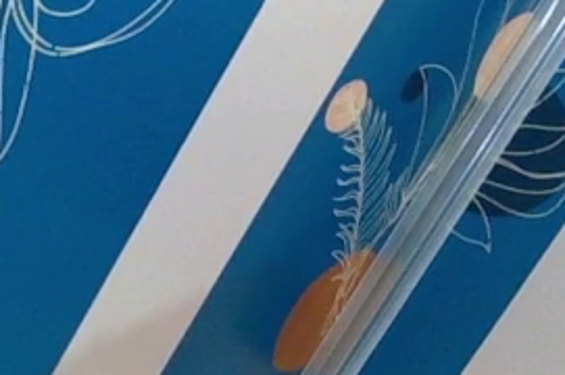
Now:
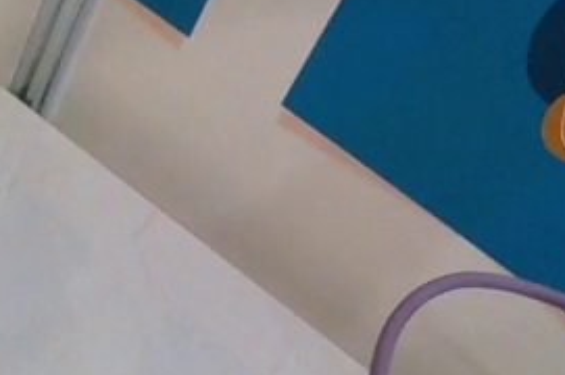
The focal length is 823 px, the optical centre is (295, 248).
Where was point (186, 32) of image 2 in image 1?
out of view
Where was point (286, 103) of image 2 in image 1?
out of view
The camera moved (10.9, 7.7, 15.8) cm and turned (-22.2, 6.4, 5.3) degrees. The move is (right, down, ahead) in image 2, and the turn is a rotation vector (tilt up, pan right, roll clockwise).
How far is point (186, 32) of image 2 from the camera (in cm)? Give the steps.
In image 1: out of view, so can't triangulate
Estimated depth: about 77.5 cm
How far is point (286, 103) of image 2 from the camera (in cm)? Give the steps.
In image 1: out of view, so can't triangulate
Estimated depth: about 75.3 cm
